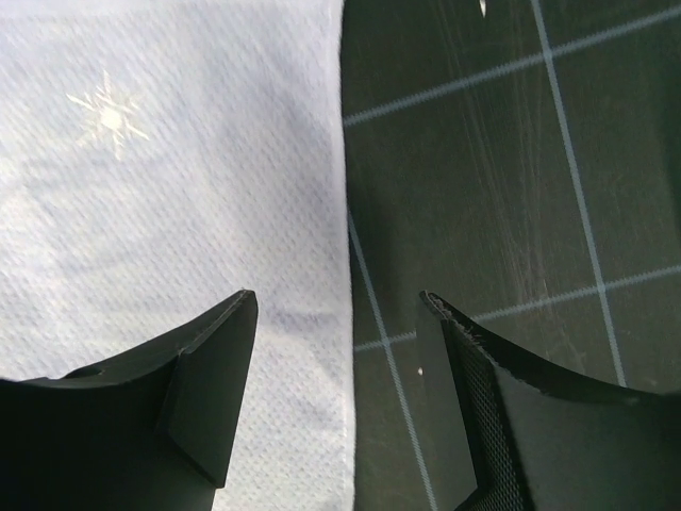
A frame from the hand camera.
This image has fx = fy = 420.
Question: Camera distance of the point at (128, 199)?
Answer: It's roughly 0.215 m from the lens.

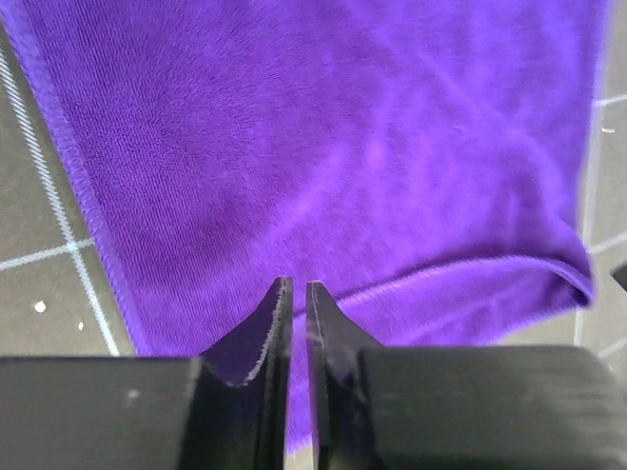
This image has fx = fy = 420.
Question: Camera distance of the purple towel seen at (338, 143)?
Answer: It's roughly 0.200 m from the lens.

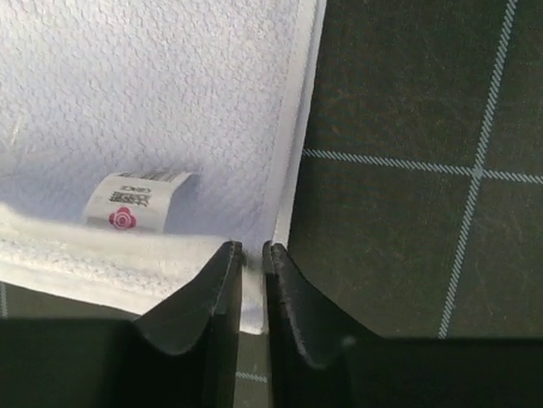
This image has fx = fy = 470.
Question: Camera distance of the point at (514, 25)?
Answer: It's roughly 0.166 m from the lens.

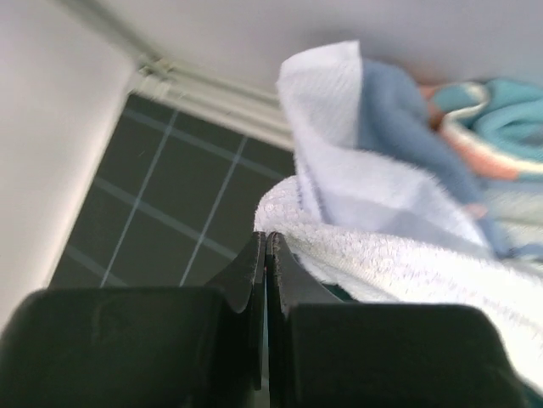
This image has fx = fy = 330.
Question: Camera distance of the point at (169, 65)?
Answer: It's roughly 0.462 m from the lens.

